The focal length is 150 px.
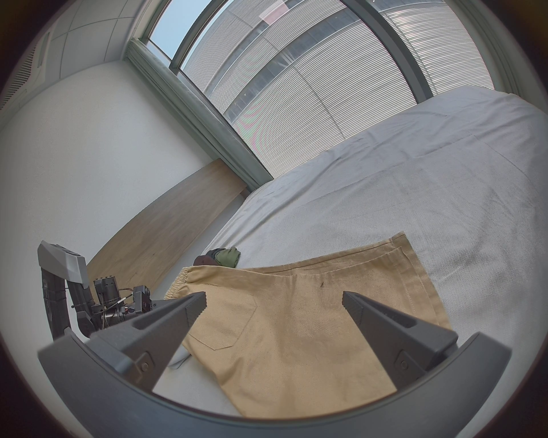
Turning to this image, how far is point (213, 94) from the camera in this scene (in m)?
1.058

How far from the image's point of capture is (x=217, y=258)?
51.2 centimetres

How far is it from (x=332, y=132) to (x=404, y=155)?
2.541ft

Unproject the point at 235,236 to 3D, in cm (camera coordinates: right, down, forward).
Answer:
(-18.4, 8.6, 70.4)

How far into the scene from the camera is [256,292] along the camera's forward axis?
28.2 centimetres

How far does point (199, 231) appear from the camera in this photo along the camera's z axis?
969 mm

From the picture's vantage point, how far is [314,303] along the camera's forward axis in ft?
0.682

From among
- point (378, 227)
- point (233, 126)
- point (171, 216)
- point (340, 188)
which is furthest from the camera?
point (233, 126)

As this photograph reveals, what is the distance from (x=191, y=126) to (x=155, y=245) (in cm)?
109.2

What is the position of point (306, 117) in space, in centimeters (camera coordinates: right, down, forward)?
(24.4, -75.1, 94.5)

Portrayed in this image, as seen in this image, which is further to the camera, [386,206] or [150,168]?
[150,168]

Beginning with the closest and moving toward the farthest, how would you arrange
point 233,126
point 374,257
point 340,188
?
point 374,257 → point 340,188 → point 233,126

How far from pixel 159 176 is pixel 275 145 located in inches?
37.86

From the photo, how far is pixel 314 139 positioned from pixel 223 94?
0.903 metres

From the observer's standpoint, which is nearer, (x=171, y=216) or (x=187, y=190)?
(x=171, y=216)

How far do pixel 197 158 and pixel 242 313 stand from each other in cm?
138.3

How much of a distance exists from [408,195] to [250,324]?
380 mm

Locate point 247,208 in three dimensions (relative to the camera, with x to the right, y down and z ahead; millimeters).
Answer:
(-184, -74, 1019)

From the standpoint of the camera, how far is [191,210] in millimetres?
977

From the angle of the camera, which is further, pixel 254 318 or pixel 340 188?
pixel 340 188

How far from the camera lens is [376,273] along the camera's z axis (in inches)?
6.76

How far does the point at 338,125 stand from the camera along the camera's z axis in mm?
889

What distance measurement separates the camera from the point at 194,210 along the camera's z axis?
0.992m
